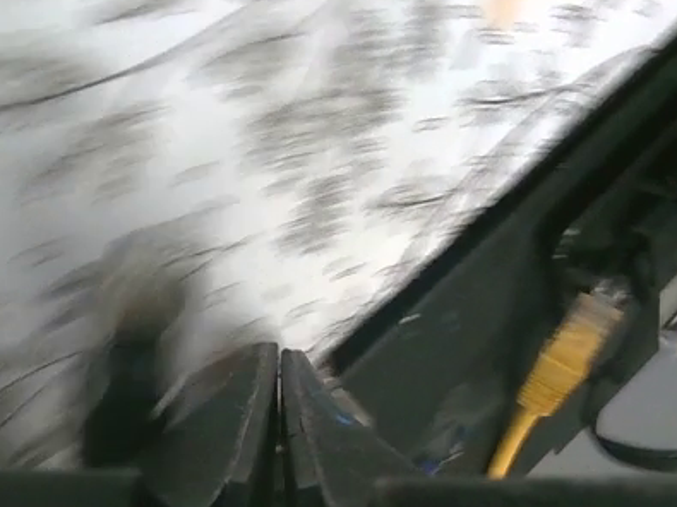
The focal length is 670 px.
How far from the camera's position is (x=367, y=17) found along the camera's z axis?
130 mm

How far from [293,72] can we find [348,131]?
0.063 feet

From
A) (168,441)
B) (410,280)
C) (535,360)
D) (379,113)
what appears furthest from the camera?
(535,360)

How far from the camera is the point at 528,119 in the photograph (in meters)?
0.174

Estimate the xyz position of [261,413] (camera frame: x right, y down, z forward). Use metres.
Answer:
(-0.012, 0.026, 0.106)

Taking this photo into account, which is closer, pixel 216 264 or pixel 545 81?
pixel 216 264

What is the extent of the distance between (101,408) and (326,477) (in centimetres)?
6.8

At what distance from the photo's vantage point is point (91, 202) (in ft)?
0.362

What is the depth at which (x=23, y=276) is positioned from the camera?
0.354ft

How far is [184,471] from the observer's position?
0.253 ft

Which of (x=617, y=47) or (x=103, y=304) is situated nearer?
(x=103, y=304)

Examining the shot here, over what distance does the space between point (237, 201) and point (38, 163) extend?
38 millimetres

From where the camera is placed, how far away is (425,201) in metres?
0.163

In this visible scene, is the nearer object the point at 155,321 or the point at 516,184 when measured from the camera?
the point at 155,321

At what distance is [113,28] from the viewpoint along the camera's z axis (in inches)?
4.01

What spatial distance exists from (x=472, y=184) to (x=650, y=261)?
94 mm

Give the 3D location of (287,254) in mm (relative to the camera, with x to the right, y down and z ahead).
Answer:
(-11, 0, 142)

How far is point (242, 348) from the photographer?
0.145 m

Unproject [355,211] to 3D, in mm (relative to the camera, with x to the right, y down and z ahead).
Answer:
(4, -9, 149)

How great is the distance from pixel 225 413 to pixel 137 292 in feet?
0.114

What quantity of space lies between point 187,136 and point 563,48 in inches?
3.99

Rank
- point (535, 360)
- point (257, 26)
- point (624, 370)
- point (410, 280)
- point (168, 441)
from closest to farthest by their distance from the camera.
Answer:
point (168, 441), point (257, 26), point (410, 280), point (535, 360), point (624, 370)

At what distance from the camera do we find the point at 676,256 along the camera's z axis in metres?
0.243
